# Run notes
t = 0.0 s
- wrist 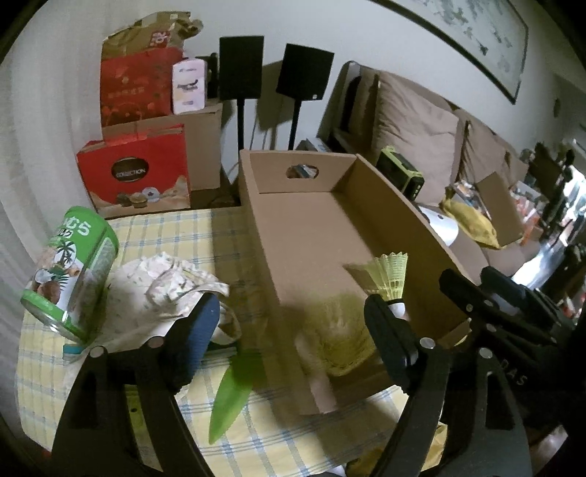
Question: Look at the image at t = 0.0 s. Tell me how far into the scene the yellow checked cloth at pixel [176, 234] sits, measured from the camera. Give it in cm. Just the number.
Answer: 31.4

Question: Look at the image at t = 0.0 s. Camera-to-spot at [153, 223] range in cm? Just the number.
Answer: 32.2

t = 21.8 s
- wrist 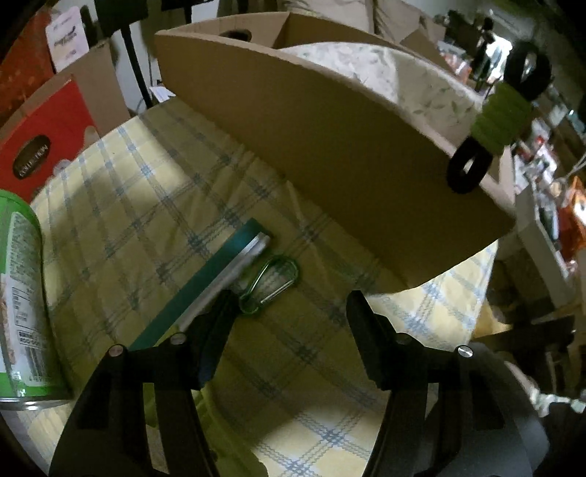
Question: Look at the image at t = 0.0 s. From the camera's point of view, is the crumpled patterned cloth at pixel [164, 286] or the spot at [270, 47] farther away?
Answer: spot at [270, 47]

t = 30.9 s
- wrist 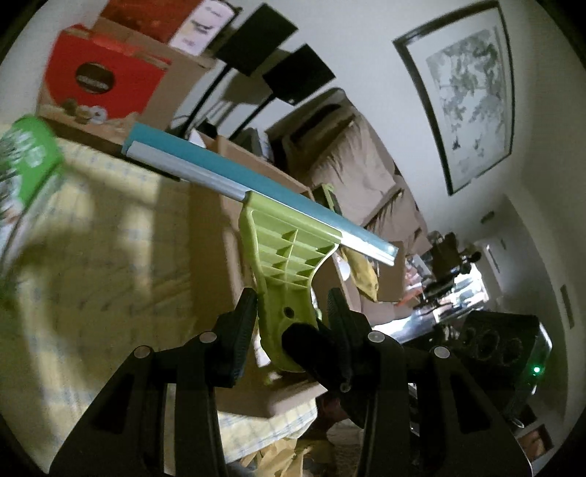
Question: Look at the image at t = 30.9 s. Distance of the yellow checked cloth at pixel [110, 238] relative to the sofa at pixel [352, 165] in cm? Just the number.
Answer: 91.4

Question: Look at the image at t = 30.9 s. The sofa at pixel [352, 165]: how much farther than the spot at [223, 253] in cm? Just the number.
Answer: 70.0

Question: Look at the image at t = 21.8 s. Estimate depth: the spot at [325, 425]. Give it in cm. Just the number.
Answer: 9.3

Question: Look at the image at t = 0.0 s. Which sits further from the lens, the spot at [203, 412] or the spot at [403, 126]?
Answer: spot at [403, 126]

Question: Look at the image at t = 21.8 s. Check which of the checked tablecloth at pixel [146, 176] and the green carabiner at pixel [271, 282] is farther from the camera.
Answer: checked tablecloth

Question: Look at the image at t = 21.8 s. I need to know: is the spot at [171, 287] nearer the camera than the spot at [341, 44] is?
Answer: Yes

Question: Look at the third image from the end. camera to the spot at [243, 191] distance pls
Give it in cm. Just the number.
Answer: 33.6

